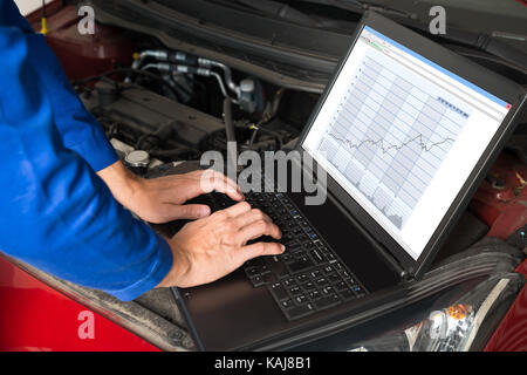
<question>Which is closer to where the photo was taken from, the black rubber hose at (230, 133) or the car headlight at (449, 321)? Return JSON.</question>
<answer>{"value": "car headlight"}</answer>
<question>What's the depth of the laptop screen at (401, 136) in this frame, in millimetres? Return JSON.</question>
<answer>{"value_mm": 803}</answer>
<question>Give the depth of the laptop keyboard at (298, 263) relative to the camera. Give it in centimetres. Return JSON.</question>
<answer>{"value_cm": 79.6}</answer>
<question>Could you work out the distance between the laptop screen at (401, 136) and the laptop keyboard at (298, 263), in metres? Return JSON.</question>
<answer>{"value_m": 0.201}</answer>
